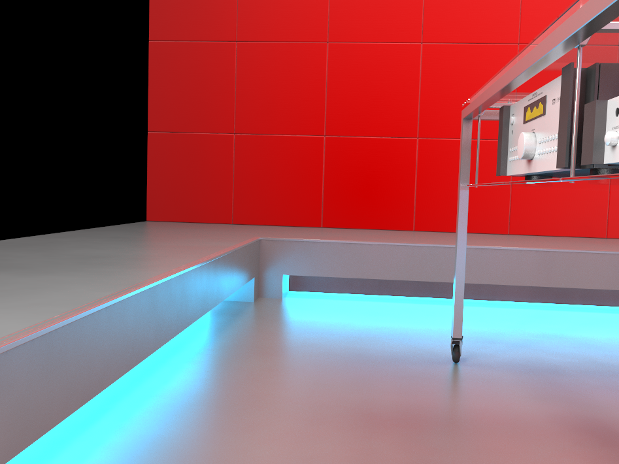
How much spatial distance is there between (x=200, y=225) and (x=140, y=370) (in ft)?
5.64

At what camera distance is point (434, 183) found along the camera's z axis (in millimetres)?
3101

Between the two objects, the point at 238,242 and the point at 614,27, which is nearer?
the point at 614,27

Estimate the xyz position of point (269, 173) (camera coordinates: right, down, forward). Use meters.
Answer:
(-0.22, -0.32, 3.19)

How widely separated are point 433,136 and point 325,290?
1.09 meters

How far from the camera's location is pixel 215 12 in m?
3.16

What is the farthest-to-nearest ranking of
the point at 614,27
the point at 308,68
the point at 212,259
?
the point at 308,68 → the point at 212,259 → the point at 614,27

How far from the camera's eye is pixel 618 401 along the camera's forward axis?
1.31 meters

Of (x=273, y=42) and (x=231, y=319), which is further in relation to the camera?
(x=273, y=42)

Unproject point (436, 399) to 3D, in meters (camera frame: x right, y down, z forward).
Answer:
(0.28, 0.37, 1.28)

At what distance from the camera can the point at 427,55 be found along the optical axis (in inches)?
120

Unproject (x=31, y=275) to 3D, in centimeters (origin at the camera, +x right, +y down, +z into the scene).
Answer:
(-60, 9, 126)

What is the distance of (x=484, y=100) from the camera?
47.8 inches

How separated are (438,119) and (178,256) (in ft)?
6.16

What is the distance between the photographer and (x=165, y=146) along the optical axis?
3237 mm

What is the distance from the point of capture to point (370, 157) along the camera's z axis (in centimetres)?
313

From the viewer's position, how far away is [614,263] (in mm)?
2269

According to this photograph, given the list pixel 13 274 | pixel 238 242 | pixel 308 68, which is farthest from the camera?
pixel 308 68

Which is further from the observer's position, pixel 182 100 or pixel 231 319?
pixel 182 100

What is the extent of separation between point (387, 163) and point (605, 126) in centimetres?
244

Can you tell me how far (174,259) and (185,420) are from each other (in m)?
0.59

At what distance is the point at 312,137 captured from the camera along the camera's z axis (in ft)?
10.3

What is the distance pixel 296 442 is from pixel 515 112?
2.46ft
